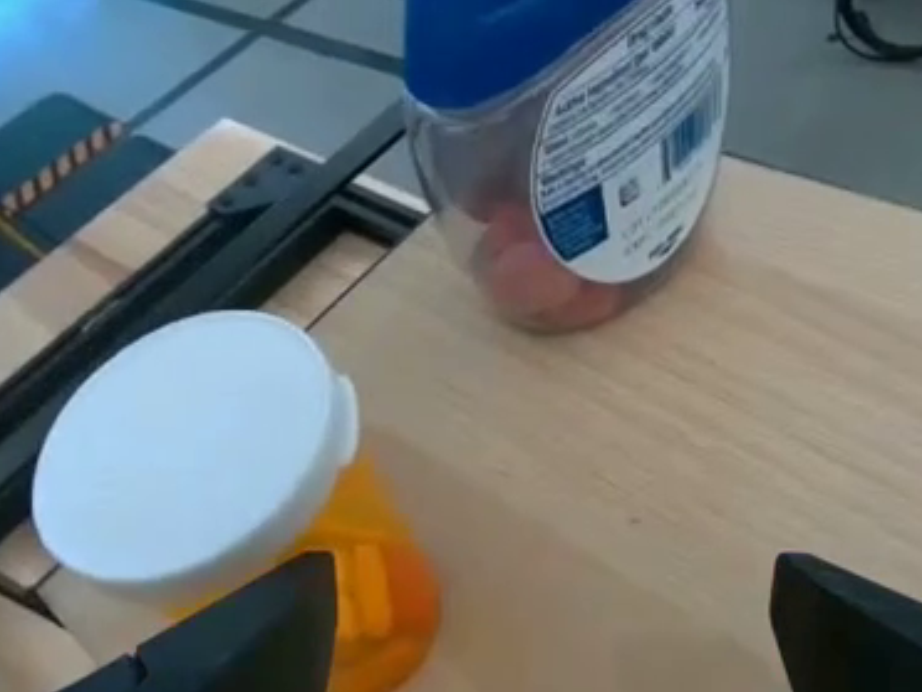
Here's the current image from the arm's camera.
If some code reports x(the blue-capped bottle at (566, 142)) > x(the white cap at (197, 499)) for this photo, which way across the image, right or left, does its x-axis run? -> right
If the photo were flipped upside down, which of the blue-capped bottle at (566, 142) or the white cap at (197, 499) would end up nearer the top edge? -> the white cap
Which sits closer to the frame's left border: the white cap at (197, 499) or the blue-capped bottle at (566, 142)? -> the white cap
